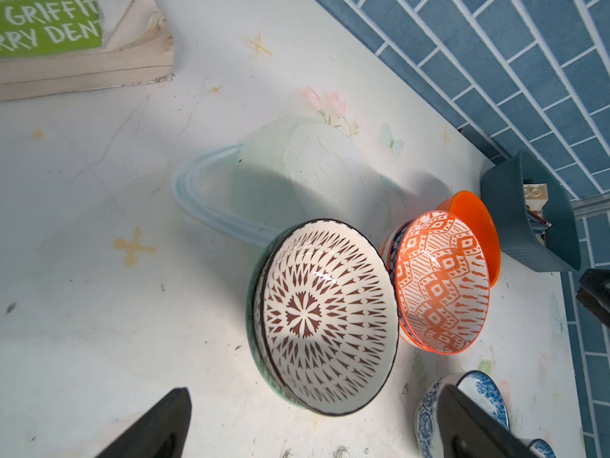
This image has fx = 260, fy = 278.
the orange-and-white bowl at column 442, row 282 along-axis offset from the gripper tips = 164 mm
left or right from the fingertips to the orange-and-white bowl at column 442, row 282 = right
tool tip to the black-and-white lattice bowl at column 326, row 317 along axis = 102 mm
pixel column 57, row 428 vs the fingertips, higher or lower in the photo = lower
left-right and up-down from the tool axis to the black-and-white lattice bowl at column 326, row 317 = 12 mm to the right and 59 mm down
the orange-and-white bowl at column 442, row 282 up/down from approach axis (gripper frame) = 69 mm down
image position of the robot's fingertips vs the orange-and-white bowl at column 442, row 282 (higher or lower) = lower
